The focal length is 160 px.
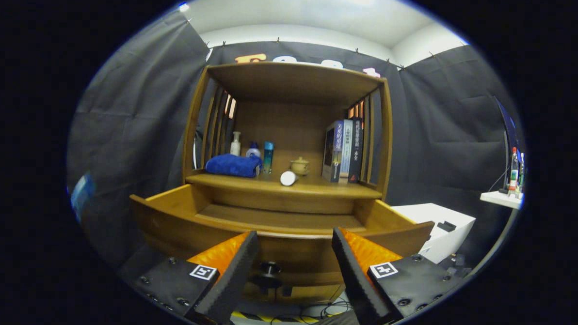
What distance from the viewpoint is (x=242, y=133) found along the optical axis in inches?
29.40

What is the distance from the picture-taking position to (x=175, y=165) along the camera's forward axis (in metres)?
1.090

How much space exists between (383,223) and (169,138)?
1.499m

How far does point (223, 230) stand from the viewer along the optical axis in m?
0.150

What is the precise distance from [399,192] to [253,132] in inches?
49.46

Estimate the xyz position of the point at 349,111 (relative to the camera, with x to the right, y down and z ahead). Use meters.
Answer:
(0.288, -0.285, 0.671)

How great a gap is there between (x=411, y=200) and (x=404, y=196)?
108mm

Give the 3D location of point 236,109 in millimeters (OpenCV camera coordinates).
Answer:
(-275, -317, 734)

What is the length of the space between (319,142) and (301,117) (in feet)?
0.534

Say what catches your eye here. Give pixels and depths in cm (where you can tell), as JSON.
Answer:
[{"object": "small blue-capped bottle", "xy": [253, 149], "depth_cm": 69.4}, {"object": "folded blue towel", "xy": [233, 165], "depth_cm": 49.9}, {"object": "pulled-out drawer", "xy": [281, 222]}, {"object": "small lidded pot", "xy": [300, 166], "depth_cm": 64.0}]

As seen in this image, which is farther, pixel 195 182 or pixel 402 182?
pixel 402 182

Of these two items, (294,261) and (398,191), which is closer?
(294,261)

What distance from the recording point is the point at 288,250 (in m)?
0.156

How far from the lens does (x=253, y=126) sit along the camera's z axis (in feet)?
2.440

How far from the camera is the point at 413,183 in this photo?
1.033 meters

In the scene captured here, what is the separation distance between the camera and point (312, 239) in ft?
0.501

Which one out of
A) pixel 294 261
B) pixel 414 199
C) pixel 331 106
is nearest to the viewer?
pixel 294 261

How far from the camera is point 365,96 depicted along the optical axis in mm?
501
